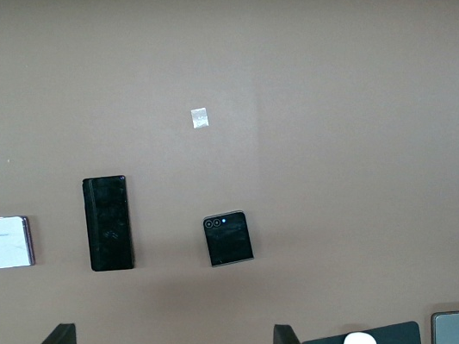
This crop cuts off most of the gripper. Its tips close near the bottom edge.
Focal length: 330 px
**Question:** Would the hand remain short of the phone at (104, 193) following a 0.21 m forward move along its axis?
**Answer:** yep

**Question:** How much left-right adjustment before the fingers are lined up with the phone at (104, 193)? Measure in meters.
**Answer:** left: 0.141 m

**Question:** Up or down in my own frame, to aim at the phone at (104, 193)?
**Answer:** up

